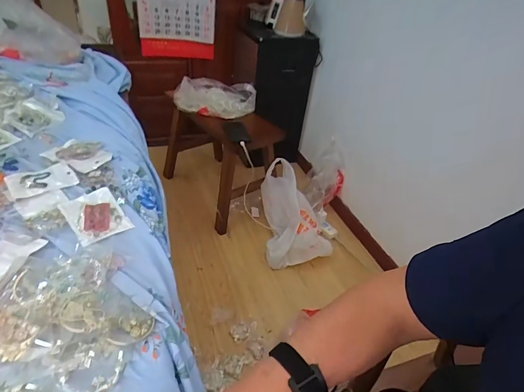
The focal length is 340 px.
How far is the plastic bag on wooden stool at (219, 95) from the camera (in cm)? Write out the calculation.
Edges: (173, 93), (255, 103)
True span across the line of sight ~ 35.1 cm
Span in pixels = sqrt((255 - 173)**2 + (103 - 93)**2) = 83 px
Distance from the camera = focal length * true span / span in pixels = 340 * 35.1 / 83 = 143.8 cm
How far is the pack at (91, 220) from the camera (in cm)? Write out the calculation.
Edges: (57, 206), (134, 227)
True span across the line of sight ~ 12.4 cm
Span in pixels = sqrt((134 - 57)**2 + (227 - 206)**2) = 80 px
Distance from the camera = focal length * true span / span in pixels = 340 * 12.4 / 80 = 52.7 cm
